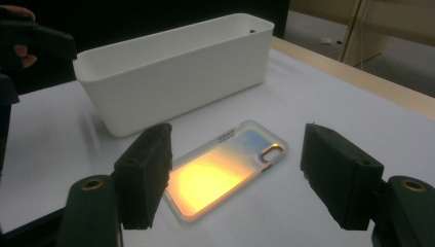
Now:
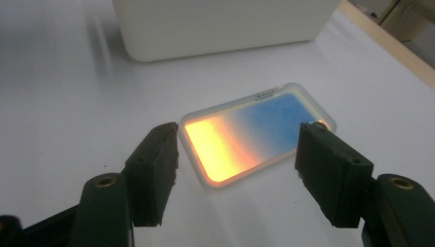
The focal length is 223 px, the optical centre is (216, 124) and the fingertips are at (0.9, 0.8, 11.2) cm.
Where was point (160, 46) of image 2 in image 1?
[133, 121]
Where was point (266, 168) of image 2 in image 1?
[235, 193]
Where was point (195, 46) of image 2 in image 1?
[162, 113]
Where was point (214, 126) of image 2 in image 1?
[186, 170]
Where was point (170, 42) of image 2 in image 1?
[140, 116]
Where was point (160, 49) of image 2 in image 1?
[134, 123]
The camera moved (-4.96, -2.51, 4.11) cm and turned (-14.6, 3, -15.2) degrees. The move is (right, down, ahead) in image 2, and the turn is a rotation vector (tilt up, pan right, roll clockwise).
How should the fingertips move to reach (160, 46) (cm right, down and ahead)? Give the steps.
In image 1: (133, 121)
Lens distortion: small
Without the rotation = (133, 121) rotated by (14.6, -3, 15.2) degrees = (127, 37)
Shift in x = 127 - 160 = -33 px
Pixels from centre = 127 - 216 = -89 px
Depth = (focal length · move right - pixels from centre · move ahead) / shift = (223 · (-4.96) - (-89) · 4.11) / (-33) = (-1106.08 - (-365.79)) / (-33) = -740.29 / (-33) = 22.4 cm
Right of the camera = (x - centre x) · depth / focal length = (160 - 216) · 22.4 / 223 = -5.6 cm
Down from the camera = (y - centre y) · depth / focal length = (46 - 124) · 22.4 / 223 = -7.8 cm
From the fingertips = (right, down, depth) - fingertips = (-5.6, -7.8, 22.4) - (0.9, 0.8, 11.2) = (-6.5, -8.6, 11.2) cm
Between the fingers? no
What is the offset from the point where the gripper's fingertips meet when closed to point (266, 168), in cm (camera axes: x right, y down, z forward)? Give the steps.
In image 1: (235, 193)
Lens distortion: small
Without the rotation = (235, 193) rotated by (14.6, -3, 15.2) degrees = (212, 136)
Shift in x = 212 - 266 = -54 px
Pixels from centre = 212 - 216 = -4 px
Depth = (focal length · move right - pixels from centre · move ahead) / shift = (223 · (-4.96) - (-4) · 4.11) / (-54) = (-1106.08 - (-16.44)) / (-54) = -1089.64 / (-54) = 20.2 cm
Right of the camera = (x - centre x) · depth / focal length = (266 - 216) · 20.2 / 223 = 4.5 cm
Down from the camera = (y - centre y) · depth / focal length = (168 - 124) · 20.2 / 223 = 4.0 cm
From the fingertips = (right, down, depth) - fingertips = (4.5, 4.0, 20.2) - (0.9, 0.8, 11.2) = (3.6, 3.2, 9.0) cm
Between the fingers? no
